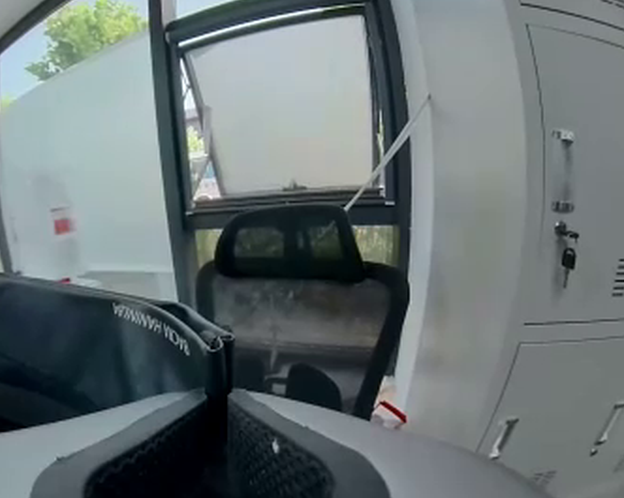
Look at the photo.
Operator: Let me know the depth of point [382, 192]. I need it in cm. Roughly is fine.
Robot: approximately 105 cm
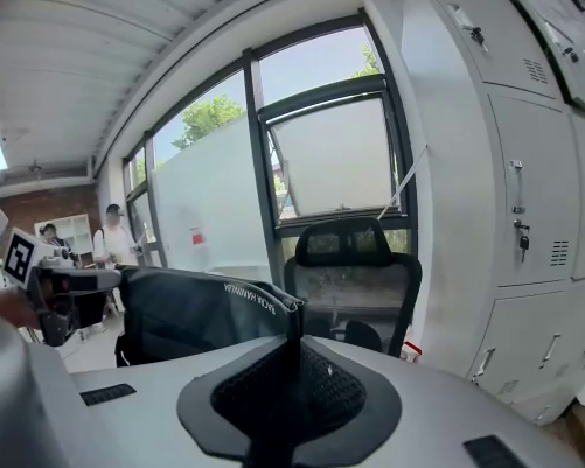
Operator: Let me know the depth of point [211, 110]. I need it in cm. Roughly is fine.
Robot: approximately 137 cm
